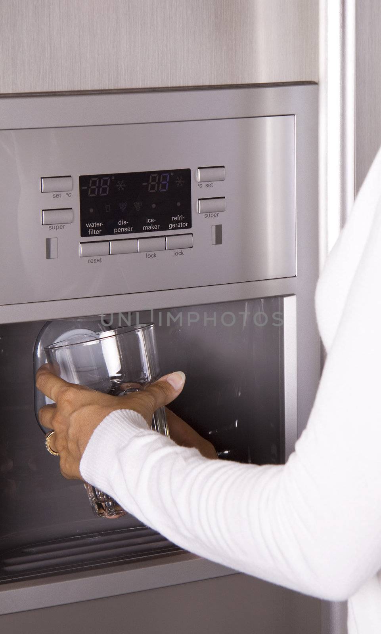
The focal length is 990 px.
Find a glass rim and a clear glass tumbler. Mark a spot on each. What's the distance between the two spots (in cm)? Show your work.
Glass rim: at (101, 337), depth: about 77.4 cm
Clear glass tumbler: at (110, 377), depth: about 78.2 cm
Gap across the image: about 3.3 cm
Depth gap = 78.2 - 77.4 = 0.8 cm
Straight-line distance = sqrt(gap across the image^2 + depth gap^2) = sqrt(3.3^2 + 0.8^2) = 3.4 cm
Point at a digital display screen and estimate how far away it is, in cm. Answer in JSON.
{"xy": [135, 202], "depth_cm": 77.4}
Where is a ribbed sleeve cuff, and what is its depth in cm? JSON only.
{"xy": [110, 445], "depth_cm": 67.8}
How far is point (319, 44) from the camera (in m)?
0.808
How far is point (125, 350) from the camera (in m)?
0.779
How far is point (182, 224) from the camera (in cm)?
79.1
